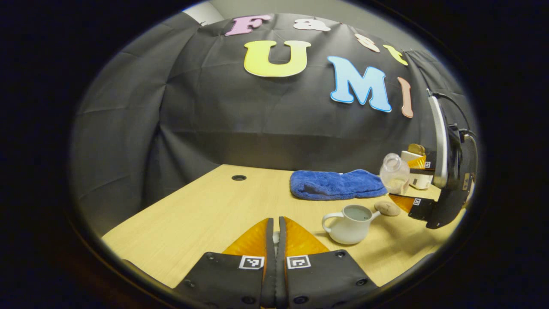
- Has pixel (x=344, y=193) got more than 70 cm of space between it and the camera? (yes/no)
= no
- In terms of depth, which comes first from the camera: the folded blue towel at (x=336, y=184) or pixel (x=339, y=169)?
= folded blue towel at (x=336, y=184)
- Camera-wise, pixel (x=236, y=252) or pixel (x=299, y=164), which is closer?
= pixel (x=236, y=252)
